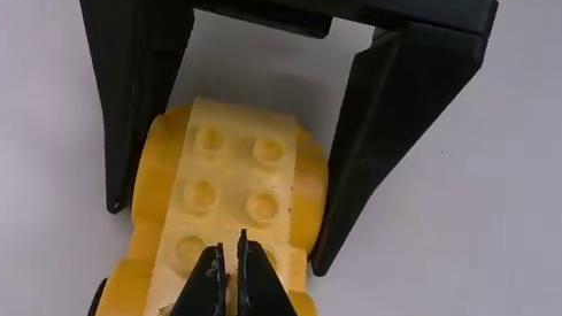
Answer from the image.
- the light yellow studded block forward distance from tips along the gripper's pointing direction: 0.036 meters
